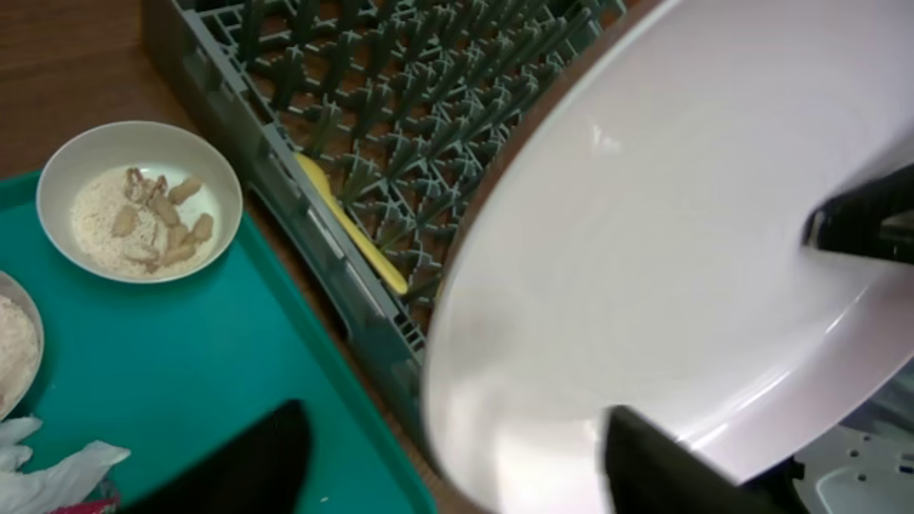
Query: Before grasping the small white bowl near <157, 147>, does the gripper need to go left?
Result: Yep.
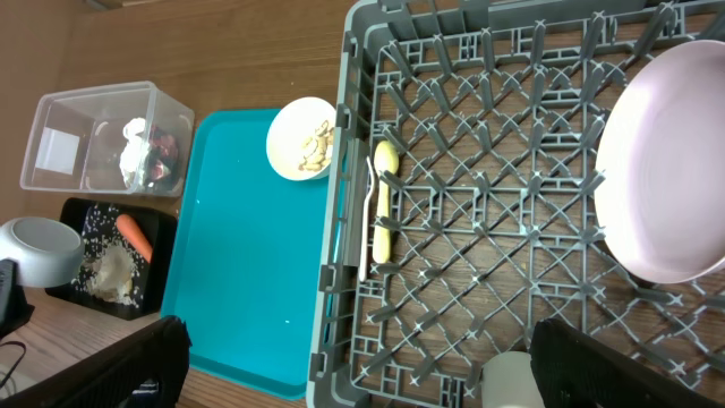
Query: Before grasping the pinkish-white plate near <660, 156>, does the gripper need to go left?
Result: Nope.
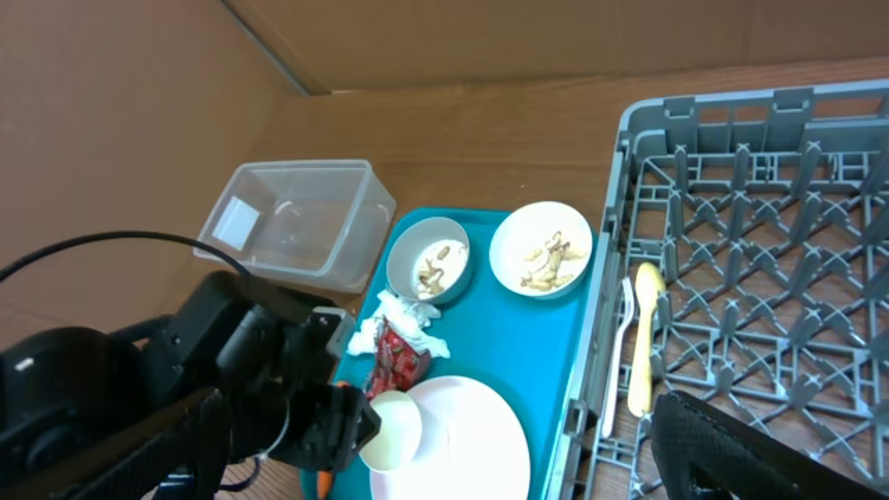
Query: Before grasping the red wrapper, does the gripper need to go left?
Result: Yep.
